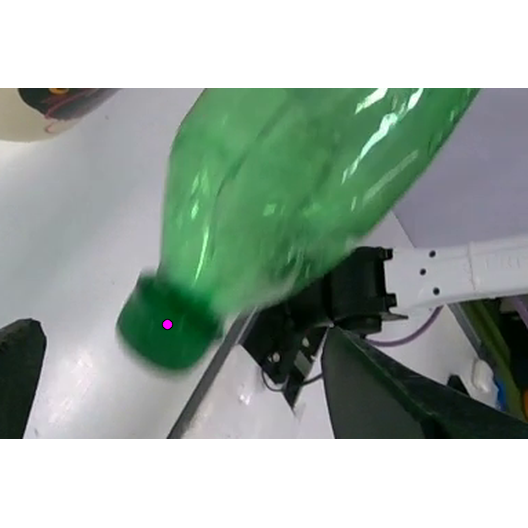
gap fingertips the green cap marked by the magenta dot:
0.5 cm
